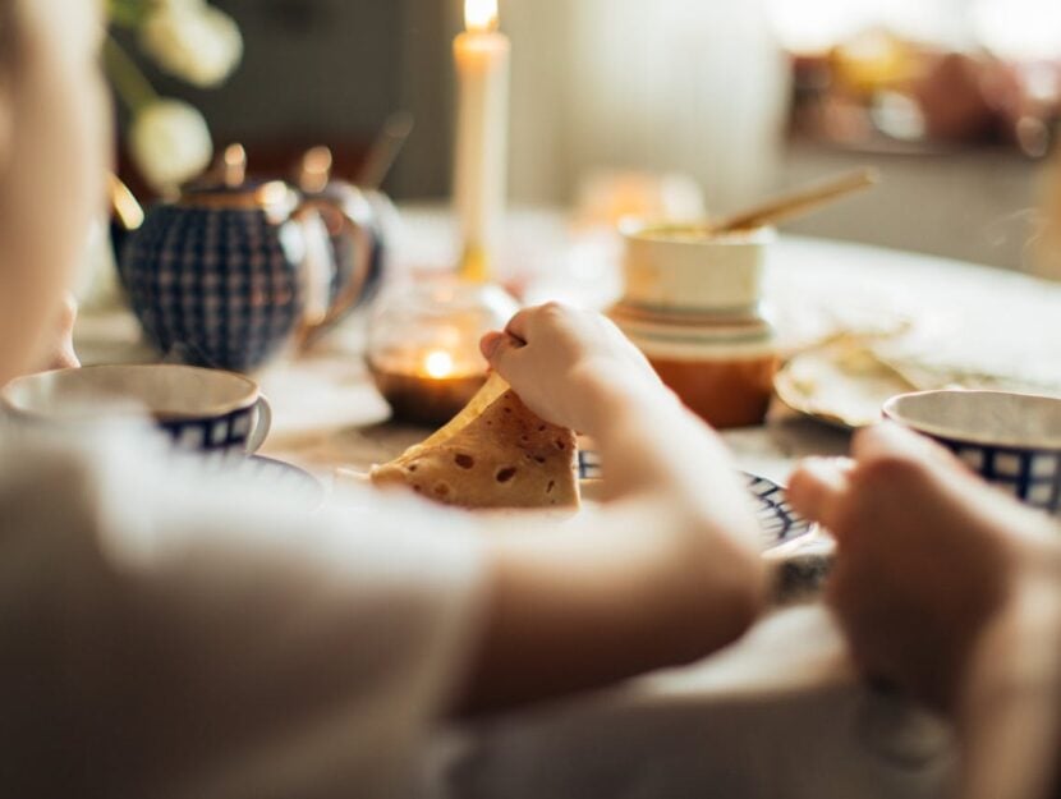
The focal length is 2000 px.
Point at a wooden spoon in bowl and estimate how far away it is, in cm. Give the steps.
Position in the image: (788, 205)
Edges: (675, 230), (880, 177)
Apparent size = √((880 − 675)² + (230 − 177)²) = 212 px
Real size ≈ 12.6 cm
Distance = focal length × real size / apparent size = 2000 × 12.6 / 212 = 118.9 cm
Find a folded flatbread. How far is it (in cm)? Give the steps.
Position in the image: (491, 457)
Edges: (373, 469), (575, 454)
Apparent size = √((575 − 373)² + (469 − 454)²) = 203 px
Real size ≈ 9.7 cm
Distance = focal length × real size / apparent size = 2000 × 9.7 / 203 = 95.6 cm
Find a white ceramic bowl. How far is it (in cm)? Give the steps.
Position in the image: (694, 269)
Edges: (623, 266), (763, 271)
Apparent size = √((763 − 623)² + (271 − 266)²) = 140 px
Real size ≈ 8.2 cm
Distance = focal length × real size / apparent size = 2000 × 8.2 / 140 = 117.1 cm
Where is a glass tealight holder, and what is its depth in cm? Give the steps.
Position in the image: (433, 345)
Edges: (391, 408), (476, 283)
Apparent size = √((476 − 391)² + (408 − 283)²) = 151 px
Real size ≈ 8.8 cm
Distance = focal length × real size / apparent size = 2000 × 8.8 / 151 = 116.6 cm
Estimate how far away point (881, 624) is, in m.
0.850
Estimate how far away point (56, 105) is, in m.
0.781
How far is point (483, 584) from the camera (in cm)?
76.9
